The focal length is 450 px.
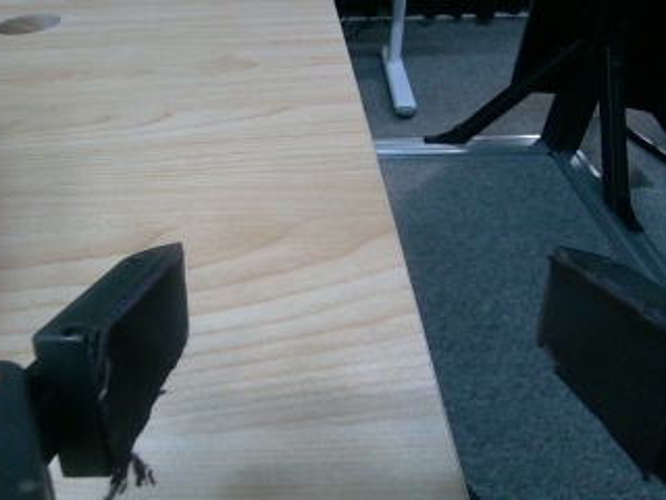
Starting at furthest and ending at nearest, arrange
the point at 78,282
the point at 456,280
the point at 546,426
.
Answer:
the point at 456,280, the point at 546,426, the point at 78,282

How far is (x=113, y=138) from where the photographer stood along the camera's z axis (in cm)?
22.9

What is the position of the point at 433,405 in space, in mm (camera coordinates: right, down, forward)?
(28, 44, 129)

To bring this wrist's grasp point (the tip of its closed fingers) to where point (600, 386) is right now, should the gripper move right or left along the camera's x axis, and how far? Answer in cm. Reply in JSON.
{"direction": "right", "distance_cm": 4.2}

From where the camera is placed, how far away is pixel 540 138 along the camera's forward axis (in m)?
1.314

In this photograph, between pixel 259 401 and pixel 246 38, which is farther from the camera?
pixel 246 38

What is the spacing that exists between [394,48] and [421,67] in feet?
0.481

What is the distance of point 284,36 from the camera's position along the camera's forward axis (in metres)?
0.327

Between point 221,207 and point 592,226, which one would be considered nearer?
point 221,207

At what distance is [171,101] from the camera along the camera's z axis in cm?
25.8

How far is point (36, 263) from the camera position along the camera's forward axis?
167 millimetres

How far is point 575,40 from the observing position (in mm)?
1107

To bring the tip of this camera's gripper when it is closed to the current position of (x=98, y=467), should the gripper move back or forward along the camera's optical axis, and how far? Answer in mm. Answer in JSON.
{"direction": "back", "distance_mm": 47}

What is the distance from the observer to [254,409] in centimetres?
12.7

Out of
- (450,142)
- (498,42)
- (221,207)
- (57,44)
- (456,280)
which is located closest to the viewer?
(221,207)

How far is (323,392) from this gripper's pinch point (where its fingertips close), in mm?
40

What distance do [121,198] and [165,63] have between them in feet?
0.471

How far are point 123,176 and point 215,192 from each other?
1.85 inches

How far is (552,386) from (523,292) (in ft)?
0.689

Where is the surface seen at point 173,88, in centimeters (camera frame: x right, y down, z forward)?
(-9.6, -9.7, 26.8)

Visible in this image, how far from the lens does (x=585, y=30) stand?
42.76 inches

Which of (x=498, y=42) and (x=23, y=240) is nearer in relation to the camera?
(x=23, y=240)

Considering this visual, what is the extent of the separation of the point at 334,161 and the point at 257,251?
67mm

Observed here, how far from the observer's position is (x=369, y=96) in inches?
60.71

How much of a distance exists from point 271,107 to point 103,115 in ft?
0.307

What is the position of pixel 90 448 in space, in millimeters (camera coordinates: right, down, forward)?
(-36, 29, 65)

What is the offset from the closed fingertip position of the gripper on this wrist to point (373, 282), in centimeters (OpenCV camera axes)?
(0.9, 0.5, 4.9)
